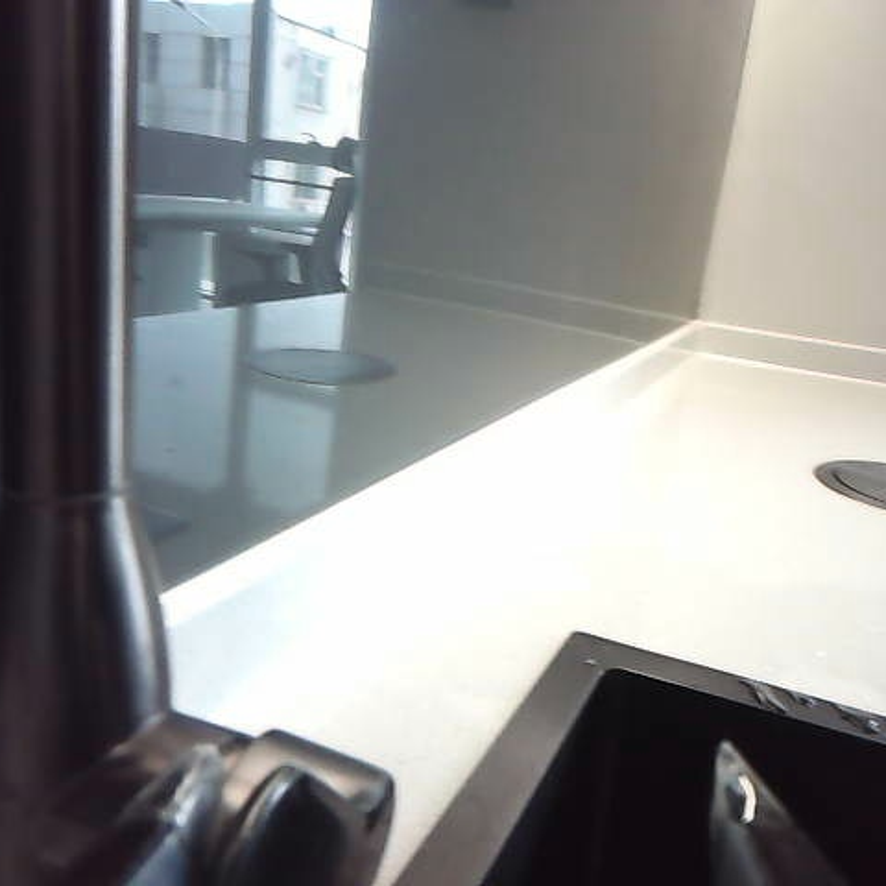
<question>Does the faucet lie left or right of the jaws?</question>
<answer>left</answer>
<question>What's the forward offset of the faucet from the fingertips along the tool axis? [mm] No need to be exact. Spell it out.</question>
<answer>forty-eight millimetres</answer>
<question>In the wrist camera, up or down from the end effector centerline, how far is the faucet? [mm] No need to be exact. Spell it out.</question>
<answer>down sixty-one millimetres</answer>
